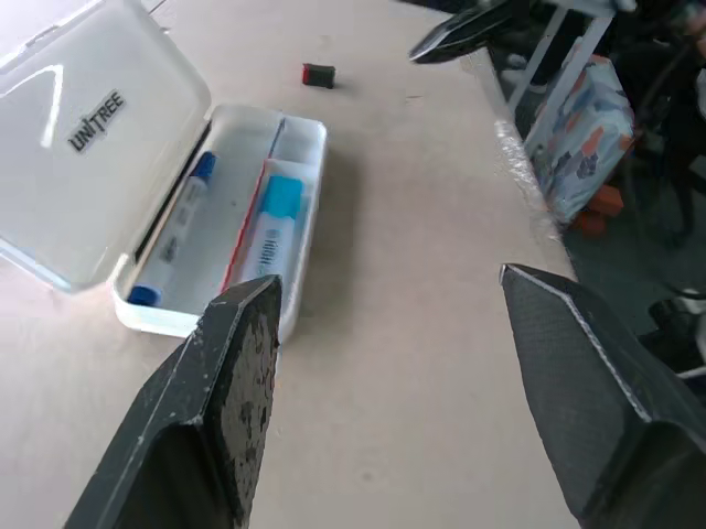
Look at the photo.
Prompt: How far is point x=385, y=324 from me, looking through this camera? A rough figure will do.
Response: 23cm

Prompt: Using depth, how far is point x=534, y=389 from point x=491, y=235? A rough figure will do.
Response: 22cm

Prompt: Find a dark blue cap and give the pixel.
Response: x=203, y=165

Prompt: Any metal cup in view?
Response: no

